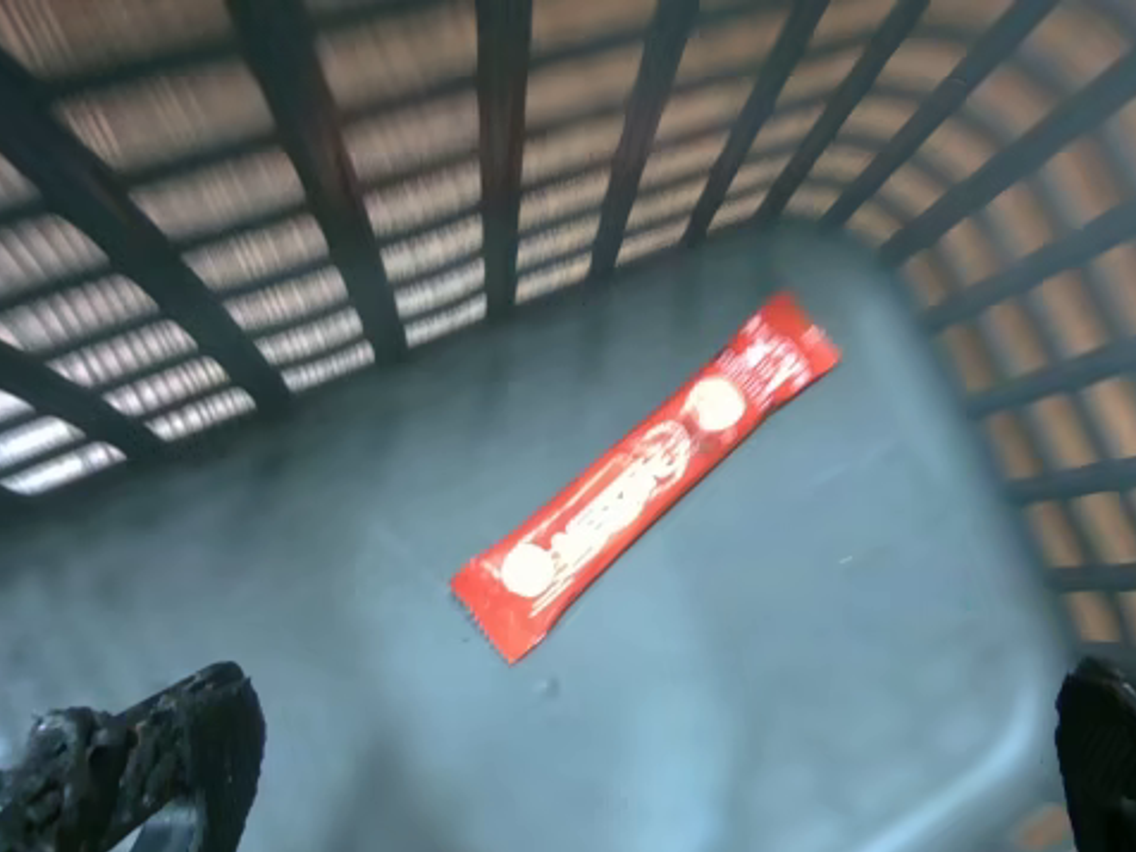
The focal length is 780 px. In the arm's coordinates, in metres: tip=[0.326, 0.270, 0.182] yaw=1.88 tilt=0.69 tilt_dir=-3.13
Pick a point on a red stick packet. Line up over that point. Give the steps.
Red stick packet: at (531, 573)
Going straight down, the gripper lands at: (543, 634)
Gap right in the picture ≈ -0.004 m
Gap up in the picture ≈ 0.019 m
Picture right, in the arm's axes = (cos(yaw), sin(yaw)) = (cos(1.88), sin(1.88)) = (-0.304, 0.953)
Picture up, in the arm's axes = (-sin(yaw), cos(yaw)) = (-0.953, -0.304)
Move = gap right · picture right + gap up · picture up = -0.004 · (-0.304, 0.953) + 0.019 · (-0.953, -0.304) = (-0.017, -0.010) m
Goal = tip + move = (0.326, 0.270) + (-0.017, -0.010) = (0.309, 0.260) m
Length of the move = √((-0.017)² + (-0.010)²) = 0.01972 m
Lined up before the move (within 0.02 m)? 0.01972 < 0.02, so yes
